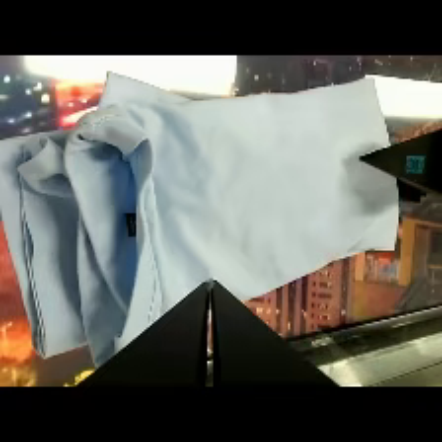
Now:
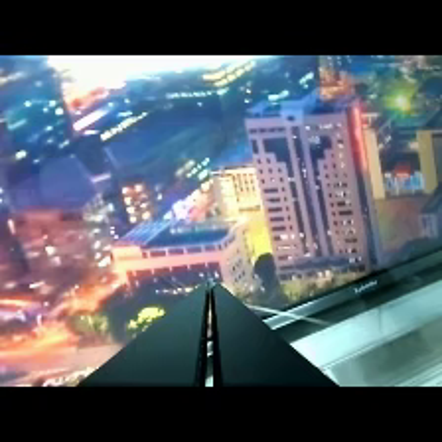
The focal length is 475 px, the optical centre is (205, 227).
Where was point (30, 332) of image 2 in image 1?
out of view
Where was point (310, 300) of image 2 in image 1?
hidden
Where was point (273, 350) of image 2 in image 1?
on the gripper
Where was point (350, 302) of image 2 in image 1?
hidden
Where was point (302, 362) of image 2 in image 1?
on the gripper
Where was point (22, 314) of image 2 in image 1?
out of view
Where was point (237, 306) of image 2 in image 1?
on the gripper
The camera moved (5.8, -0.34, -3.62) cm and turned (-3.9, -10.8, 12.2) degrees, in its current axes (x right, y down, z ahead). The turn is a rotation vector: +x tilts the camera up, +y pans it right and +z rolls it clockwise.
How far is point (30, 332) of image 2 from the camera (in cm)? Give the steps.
In image 1: out of view, so can't triangulate
Depth ≈ 37.9 cm
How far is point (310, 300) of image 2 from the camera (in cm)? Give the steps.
In image 1: hidden, so can't triangulate
Depth ≈ 46.1 cm
